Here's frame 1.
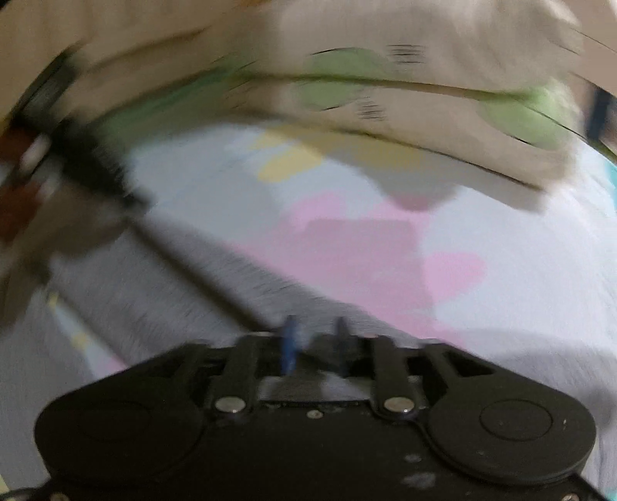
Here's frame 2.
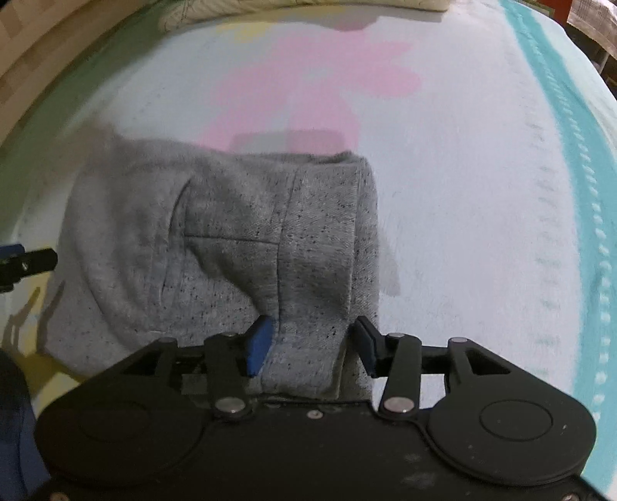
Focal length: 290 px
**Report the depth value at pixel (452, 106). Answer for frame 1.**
23.2 cm.

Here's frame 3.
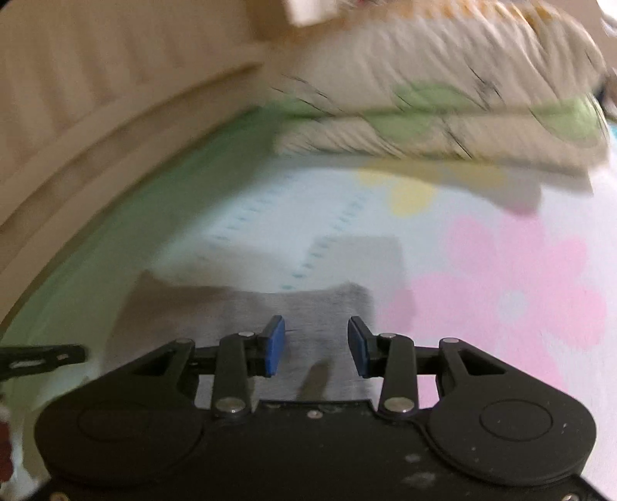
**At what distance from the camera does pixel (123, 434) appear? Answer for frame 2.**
3.9 cm.

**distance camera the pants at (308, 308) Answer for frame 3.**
It's 31.6 cm away.

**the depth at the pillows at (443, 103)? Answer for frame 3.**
Approximately 36.0 cm.

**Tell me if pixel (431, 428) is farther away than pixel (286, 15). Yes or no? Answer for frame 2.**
no

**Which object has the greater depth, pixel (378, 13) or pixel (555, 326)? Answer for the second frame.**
Pixel (378, 13) is the more distant one.

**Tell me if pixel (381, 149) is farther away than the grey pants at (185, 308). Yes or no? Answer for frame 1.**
yes

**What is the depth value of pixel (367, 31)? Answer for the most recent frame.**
38.2 cm from the camera.

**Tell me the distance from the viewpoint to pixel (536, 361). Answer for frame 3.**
20.5 cm, roughly.

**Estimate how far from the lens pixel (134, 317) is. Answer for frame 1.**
Somewhere near 18.6 cm.

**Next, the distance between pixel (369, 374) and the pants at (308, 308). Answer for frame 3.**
22.5 cm

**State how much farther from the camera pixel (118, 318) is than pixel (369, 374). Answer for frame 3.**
Roughly 27.7 cm farther from the camera.

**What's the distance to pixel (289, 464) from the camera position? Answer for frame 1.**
Close to 4.1 cm.

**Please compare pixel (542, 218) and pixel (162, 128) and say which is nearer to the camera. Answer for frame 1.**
I'd say pixel (542, 218).

